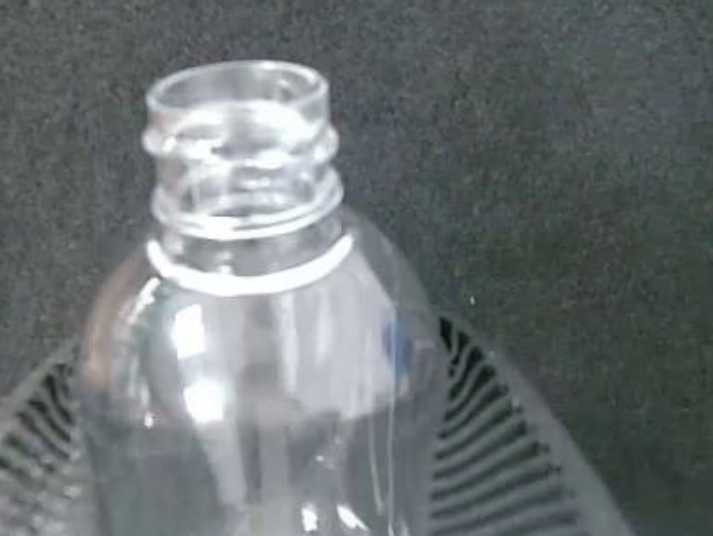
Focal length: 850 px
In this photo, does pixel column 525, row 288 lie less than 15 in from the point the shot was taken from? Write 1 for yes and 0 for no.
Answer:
1
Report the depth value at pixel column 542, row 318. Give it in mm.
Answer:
172 mm
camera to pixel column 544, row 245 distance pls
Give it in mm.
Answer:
175 mm
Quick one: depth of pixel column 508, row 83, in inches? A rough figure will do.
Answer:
7 in
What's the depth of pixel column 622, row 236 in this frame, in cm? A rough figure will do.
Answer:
17 cm
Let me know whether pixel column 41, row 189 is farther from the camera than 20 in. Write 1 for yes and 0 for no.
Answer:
0
